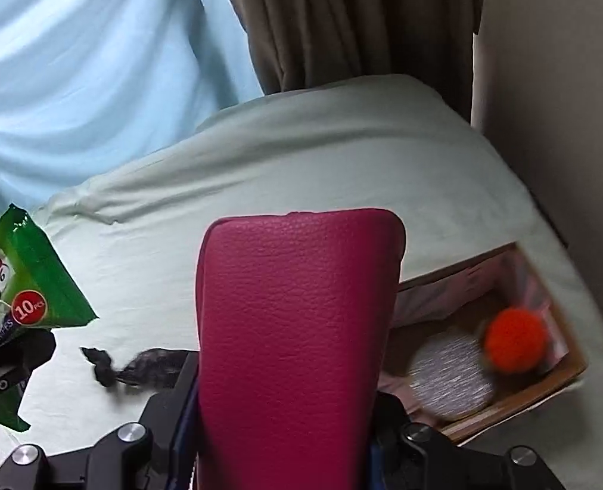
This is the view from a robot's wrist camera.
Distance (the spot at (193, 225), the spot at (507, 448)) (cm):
53
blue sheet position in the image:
(62, 60)
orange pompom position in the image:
(515, 340)
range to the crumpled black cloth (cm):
41
